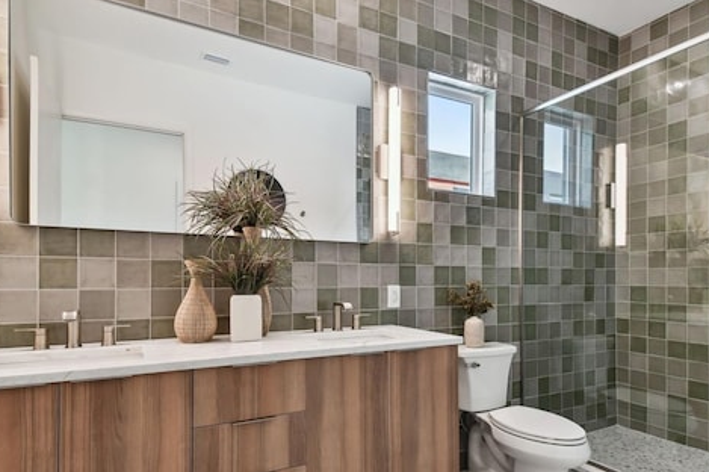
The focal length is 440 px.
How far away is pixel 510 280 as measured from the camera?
2.61m

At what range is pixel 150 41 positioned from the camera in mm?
1772

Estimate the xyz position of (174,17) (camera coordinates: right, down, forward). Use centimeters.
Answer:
(-71, -86, 182)

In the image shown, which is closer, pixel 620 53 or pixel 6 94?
pixel 6 94

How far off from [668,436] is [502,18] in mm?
2592

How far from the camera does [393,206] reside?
86.7 inches

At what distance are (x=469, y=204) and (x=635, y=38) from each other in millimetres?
1879

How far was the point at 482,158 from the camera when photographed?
261cm

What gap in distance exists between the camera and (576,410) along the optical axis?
2594 millimetres

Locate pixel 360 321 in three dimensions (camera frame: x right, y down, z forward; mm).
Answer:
(31, 417, 2100)

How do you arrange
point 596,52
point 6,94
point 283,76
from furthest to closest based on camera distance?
point 596,52 → point 283,76 → point 6,94

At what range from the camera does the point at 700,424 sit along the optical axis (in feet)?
7.54

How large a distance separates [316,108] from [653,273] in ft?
6.80

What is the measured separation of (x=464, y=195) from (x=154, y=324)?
1689 millimetres

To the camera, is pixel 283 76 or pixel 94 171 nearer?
pixel 94 171

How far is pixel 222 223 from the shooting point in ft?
5.70

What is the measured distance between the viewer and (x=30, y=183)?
61.9 inches

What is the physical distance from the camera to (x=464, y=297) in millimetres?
2326

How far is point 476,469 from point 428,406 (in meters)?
0.93

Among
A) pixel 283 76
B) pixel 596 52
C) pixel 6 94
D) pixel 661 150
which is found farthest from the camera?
pixel 596 52

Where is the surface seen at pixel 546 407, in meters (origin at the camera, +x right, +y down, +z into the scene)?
(1.18, 1.06, 2.61)

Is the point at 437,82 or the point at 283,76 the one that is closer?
the point at 283,76

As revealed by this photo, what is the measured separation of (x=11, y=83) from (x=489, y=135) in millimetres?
2229
